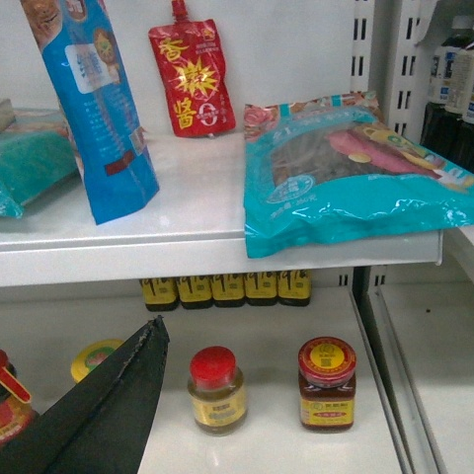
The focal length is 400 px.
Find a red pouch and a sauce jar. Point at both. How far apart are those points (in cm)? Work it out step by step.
Red pouch: pixel (187, 46), depth ≈ 54.7 cm
Sauce jar: pixel (327, 360), depth ≈ 47.7 cm
Gap across the image ≈ 45.3 cm
Depth gap = 54.7 - 47.7 = 7.0 cm
Distance = √(gap across the image² + depth gap²) = √(45.3² + 7.0²) = 45.8 cm
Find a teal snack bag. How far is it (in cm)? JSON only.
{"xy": [72, 32], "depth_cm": 29.2}
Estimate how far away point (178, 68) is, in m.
0.556
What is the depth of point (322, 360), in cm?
47.7
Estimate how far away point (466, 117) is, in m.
0.463
